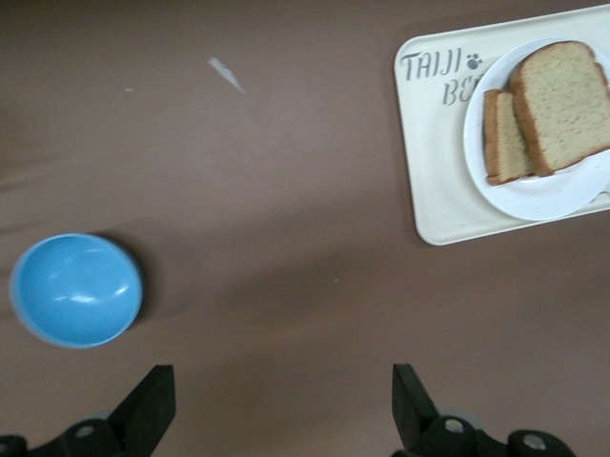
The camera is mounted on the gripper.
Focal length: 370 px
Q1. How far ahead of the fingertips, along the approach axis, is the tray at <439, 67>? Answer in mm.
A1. ~323 millimeters

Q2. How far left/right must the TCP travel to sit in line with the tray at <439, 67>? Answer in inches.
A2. Right by 6.9 inches

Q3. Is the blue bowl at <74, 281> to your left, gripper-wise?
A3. Yep

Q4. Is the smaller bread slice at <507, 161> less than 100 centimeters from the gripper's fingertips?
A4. Yep

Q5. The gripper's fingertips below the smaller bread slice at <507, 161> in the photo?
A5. Yep

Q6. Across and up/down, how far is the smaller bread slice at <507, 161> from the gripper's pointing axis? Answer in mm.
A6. Right by 258 millimeters / up by 125 millimeters

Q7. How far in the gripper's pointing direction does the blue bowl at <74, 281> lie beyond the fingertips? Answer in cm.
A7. ~28.3 centimeters

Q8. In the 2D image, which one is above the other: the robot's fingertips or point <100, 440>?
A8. The robot's fingertips

